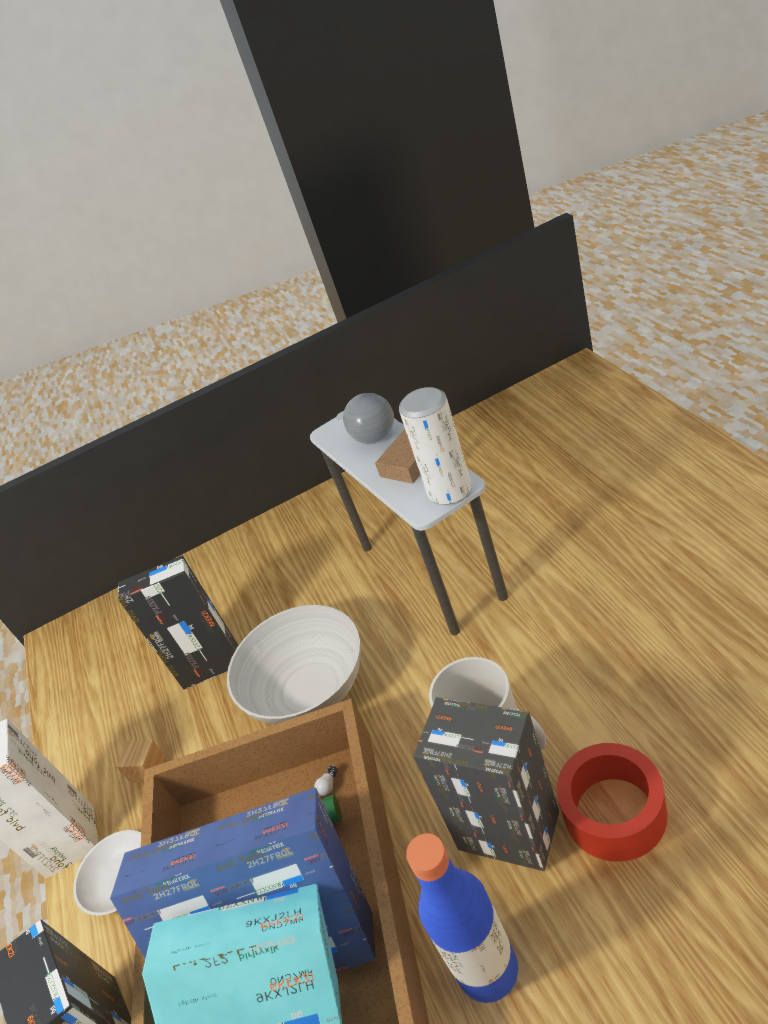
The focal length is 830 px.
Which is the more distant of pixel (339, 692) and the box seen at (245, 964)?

pixel (339, 692)

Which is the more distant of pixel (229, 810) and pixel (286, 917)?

pixel (229, 810)

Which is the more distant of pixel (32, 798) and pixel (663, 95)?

pixel (663, 95)

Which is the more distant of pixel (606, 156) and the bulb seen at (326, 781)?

pixel (606, 156)

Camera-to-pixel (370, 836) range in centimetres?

83.9 centimetres

